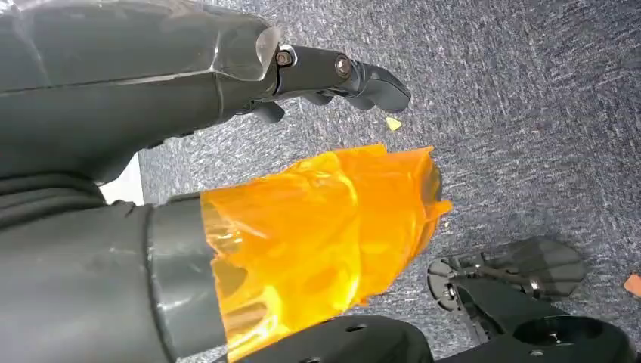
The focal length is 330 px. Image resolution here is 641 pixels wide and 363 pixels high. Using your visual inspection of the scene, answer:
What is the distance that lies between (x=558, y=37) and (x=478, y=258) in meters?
0.386

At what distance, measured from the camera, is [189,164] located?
3.457 ft

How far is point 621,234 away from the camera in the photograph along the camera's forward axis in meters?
0.473

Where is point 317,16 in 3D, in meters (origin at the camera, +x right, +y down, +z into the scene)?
(-0.022, -0.399, 0.769)

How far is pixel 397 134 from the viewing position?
0.663m

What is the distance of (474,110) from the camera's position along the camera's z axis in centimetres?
58.2

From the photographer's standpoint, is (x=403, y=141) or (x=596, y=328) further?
(x=403, y=141)

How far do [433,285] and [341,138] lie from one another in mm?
362

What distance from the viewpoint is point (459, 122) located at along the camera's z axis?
59.5 cm

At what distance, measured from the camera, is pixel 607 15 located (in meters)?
0.478

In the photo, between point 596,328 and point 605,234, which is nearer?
point 596,328

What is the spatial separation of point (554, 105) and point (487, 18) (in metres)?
0.193

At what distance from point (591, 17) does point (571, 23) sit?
0.024 metres

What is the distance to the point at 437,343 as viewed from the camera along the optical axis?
0.626 metres

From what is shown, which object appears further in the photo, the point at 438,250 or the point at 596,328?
the point at 438,250

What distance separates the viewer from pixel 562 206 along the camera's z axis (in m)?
0.512

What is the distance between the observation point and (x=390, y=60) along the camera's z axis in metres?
0.670

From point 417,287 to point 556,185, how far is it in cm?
30.8

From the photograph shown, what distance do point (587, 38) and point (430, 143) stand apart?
28.1cm

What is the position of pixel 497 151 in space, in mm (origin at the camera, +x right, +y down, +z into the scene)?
(299, -55, 562)

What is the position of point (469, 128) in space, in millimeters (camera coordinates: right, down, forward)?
(261, -99, 586)
